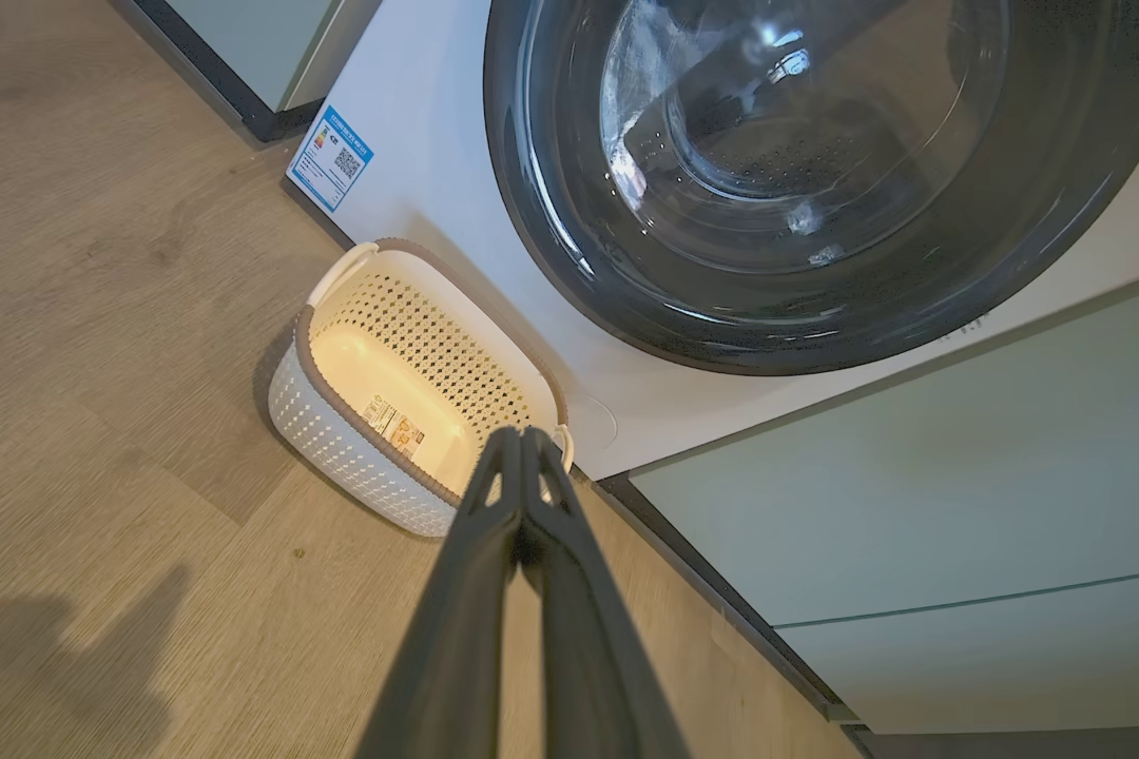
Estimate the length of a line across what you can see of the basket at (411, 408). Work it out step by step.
Physical size ≈ 25.1 cm
Opposite edges: (339, 483), (495, 322)
Apparent size = √((495 - 339)² + (483 - 322)²) = 224 px
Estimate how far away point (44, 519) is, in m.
0.382
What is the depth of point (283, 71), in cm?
56.2
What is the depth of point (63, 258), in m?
0.467
